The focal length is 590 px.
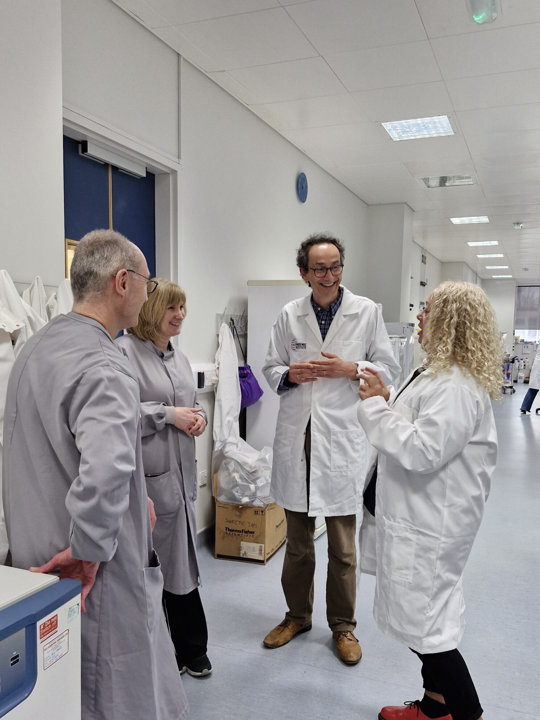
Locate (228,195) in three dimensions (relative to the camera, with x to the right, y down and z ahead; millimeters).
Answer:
(-271, -1072, 3926)

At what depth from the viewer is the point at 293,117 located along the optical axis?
14.1ft

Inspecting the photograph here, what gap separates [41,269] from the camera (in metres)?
1.99

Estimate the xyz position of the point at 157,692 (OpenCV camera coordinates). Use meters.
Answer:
(-0.26, 0.77, 1.31)

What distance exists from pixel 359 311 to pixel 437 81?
2.08 meters

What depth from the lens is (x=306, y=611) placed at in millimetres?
2439

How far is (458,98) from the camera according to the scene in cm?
391

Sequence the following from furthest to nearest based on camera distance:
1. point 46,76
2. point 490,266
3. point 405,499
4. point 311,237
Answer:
1. point 490,266
2. point 311,237
3. point 46,76
4. point 405,499

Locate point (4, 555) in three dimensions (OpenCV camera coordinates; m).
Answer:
(-0.70, 0.52, 1.54)

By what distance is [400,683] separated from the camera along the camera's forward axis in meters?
2.10

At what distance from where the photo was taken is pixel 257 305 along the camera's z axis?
3976 millimetres

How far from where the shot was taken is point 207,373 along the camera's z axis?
356 cm

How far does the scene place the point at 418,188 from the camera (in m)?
6.27

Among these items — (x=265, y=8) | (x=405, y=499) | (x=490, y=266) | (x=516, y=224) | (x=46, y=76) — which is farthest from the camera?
(x=490, y=266)

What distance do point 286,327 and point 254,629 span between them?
133 cm

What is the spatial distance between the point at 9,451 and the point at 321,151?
4427 mm

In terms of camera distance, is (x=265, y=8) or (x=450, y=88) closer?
(x=265, y=8)

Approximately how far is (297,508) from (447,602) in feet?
2.83

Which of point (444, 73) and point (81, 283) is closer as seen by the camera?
point (81, 283)

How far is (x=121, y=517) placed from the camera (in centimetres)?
117

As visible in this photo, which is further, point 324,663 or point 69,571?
point 324,663

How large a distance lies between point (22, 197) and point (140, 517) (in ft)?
3.88

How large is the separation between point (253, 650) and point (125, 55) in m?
2.81
